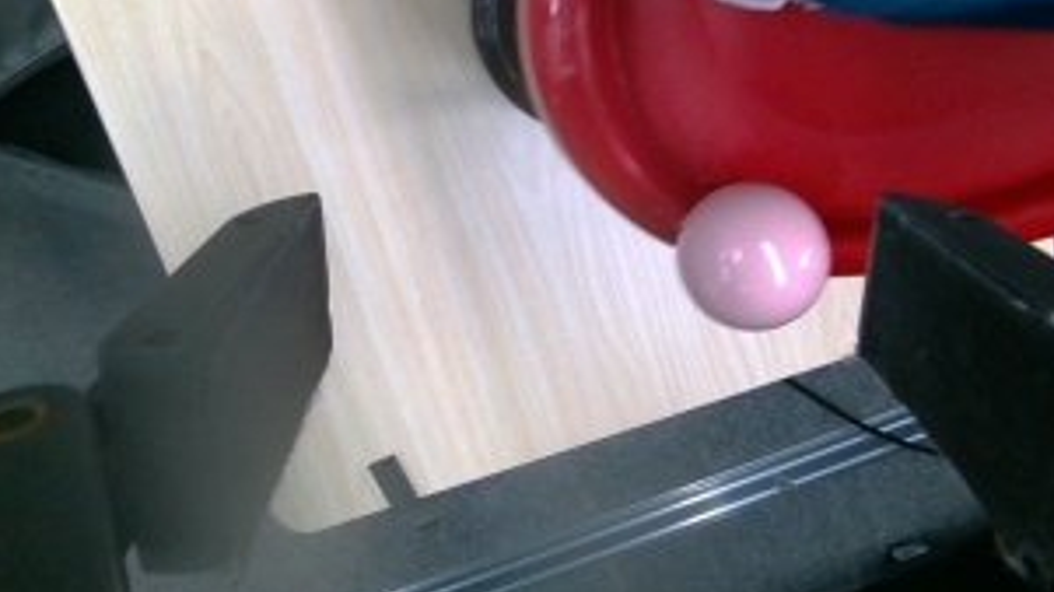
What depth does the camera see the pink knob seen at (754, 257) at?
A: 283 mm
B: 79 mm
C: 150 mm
C
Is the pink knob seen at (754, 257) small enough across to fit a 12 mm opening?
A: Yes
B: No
B
